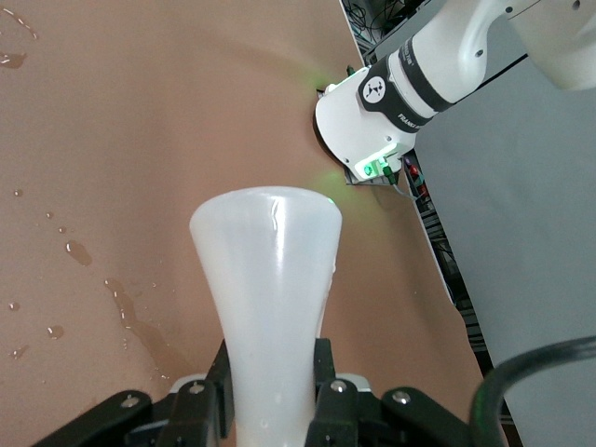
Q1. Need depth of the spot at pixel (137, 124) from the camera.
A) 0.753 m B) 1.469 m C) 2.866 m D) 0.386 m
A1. D) 0.386 m

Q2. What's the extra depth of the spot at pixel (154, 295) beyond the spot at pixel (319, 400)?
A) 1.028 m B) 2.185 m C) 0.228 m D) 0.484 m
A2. C) 0.228 m

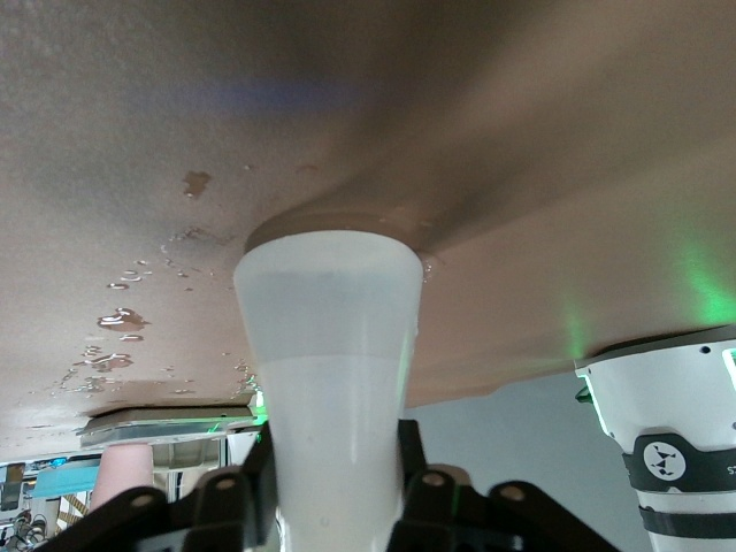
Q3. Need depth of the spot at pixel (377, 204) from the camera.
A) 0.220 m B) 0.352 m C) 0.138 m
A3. C) 0.138 m

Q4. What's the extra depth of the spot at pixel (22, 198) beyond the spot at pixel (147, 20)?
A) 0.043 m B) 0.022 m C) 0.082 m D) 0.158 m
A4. A) 0.043 m

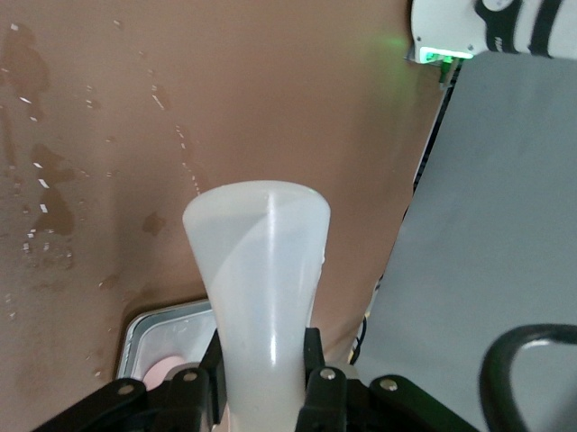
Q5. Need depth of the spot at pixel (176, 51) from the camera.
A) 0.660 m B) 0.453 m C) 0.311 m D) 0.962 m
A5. C) 0.311 m

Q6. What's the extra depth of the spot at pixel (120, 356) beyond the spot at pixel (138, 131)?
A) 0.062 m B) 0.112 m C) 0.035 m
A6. B) 0.112 m

